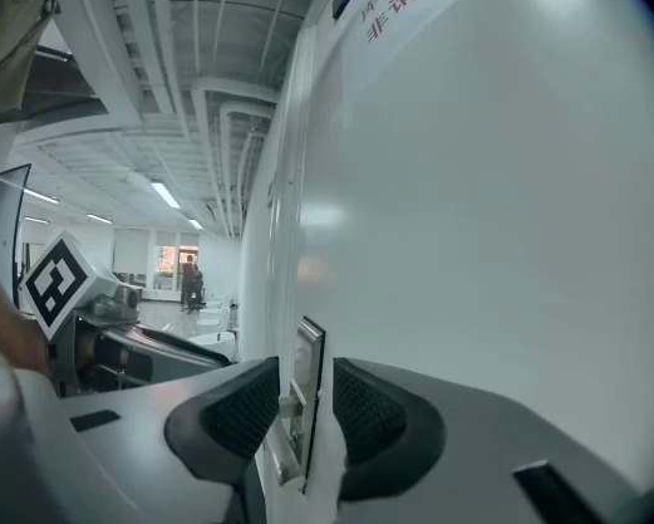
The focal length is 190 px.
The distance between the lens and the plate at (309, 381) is 21.8 cm.
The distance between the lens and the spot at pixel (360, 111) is 17.8 cm.
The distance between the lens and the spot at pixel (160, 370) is 8.9 cm.
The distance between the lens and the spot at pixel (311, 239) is 28.2 cm.
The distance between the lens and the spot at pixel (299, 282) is 31.4 cm.
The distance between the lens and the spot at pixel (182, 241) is 318.6 cm.
